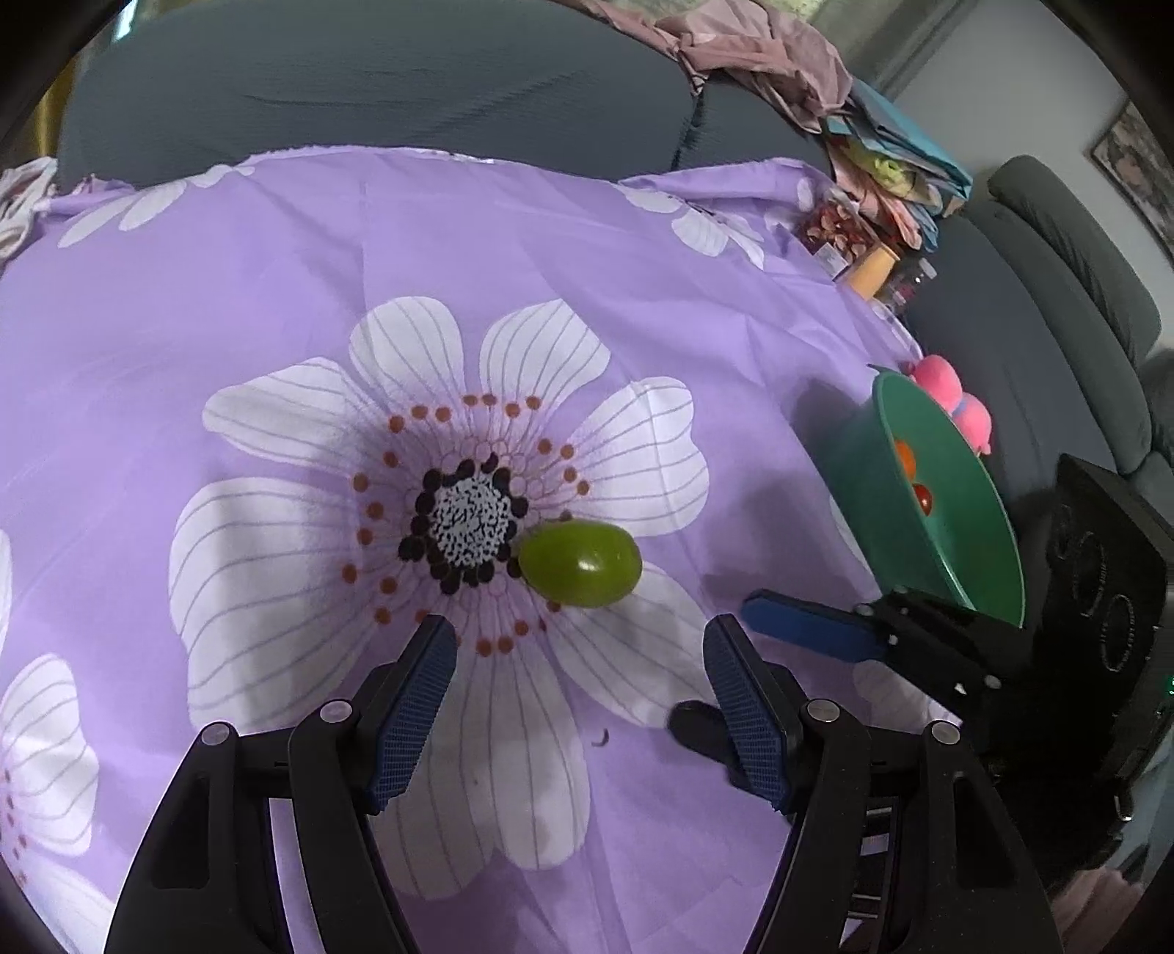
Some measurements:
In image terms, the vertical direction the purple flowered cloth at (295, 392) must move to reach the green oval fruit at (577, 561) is down.
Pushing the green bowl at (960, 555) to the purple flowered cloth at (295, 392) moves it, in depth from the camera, closer
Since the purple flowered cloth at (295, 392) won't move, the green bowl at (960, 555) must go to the left in the image to meet it.
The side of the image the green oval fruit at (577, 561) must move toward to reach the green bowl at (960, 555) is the right.
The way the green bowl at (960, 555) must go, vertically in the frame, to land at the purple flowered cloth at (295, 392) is up.
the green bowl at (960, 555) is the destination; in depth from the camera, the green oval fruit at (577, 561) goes farther
